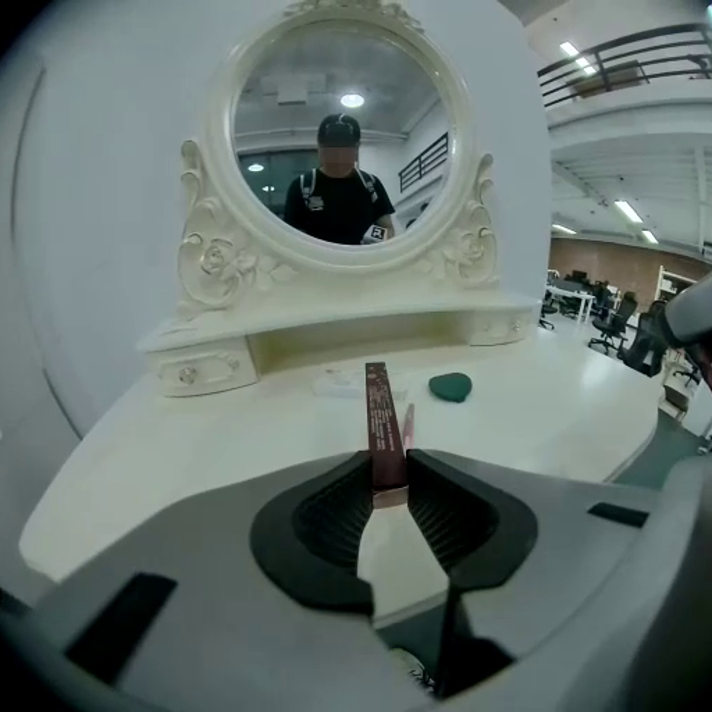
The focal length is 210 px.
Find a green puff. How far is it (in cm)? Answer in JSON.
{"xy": [454, 387], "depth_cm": 25.7}
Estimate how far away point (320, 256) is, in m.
0.34
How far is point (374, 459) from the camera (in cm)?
10.4
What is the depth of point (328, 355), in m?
0.37
